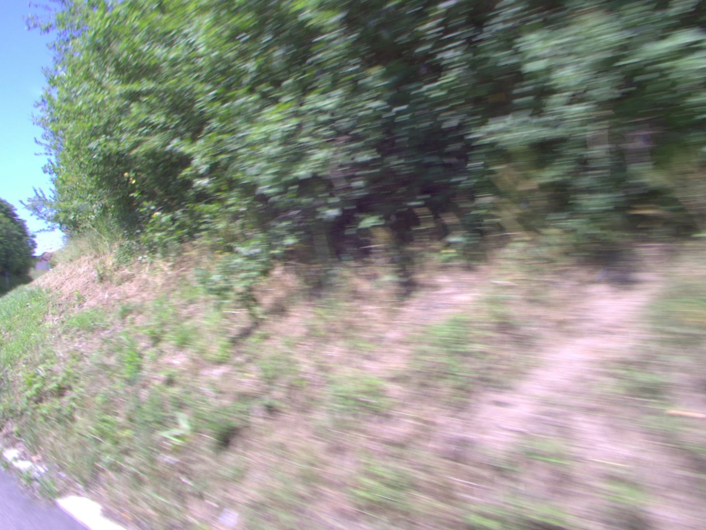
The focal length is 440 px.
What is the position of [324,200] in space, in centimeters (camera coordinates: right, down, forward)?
(-24, -53, 374)

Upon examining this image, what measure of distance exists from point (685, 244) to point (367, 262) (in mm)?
2139

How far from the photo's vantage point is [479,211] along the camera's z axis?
3.28 meters

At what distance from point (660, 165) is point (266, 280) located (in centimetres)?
316

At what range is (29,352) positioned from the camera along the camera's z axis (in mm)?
5874

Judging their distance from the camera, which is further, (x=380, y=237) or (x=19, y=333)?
(x=19, y=333)

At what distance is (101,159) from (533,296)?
675 centimetres

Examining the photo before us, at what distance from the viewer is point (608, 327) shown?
2.30m

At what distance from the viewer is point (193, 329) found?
407 cm

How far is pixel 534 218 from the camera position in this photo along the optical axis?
3.04 meters

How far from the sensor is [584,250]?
2.84 meters

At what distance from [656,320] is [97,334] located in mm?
5675

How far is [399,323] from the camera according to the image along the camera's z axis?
122 inches

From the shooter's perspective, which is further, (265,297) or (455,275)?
(265,297)

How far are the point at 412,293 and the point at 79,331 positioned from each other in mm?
4720

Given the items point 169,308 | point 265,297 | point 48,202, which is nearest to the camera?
point 265,297

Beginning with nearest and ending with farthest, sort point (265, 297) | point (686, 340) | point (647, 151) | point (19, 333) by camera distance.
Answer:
1. point (686, 340)
2. point (647, 151)
3. point (265, 297)
4. point (19, 333)

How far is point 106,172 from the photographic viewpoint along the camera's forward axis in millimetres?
7961

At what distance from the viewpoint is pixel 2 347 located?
7.24 meters

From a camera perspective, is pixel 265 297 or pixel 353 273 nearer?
pixel 353 273

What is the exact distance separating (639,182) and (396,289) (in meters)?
1.71

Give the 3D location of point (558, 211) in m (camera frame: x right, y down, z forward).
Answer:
(1.48, -0.37, 3.16)

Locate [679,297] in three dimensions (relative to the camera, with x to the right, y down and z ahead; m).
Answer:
(1.55, 0.15, 2.08)
